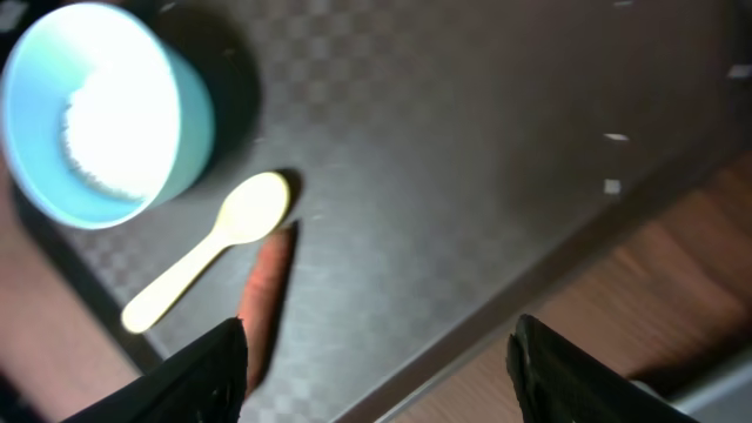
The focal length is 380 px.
[request] How much left-right adjustment before the fingers are lined up with the yellow spoon at [254, 206]? (in cm)
[reply] Left by 7.4 centimeters.
[request] How much left-right adjustment before the fingers are lined up with the light blue cup at [89, 37]? (in cm)
[reply] Left by 15.9 centimeters.
[request] In gripper-forward terms, how far away is the yellow spoon at [254, 206] from the tips? (in cm)
[reply] About 14.3 centimeters.
[request] How much further along its pointing direction must the tool tip go to reach the level of the light blue cup at [89, 37]? (in cm)
[reply] About 15.9 centimeters.
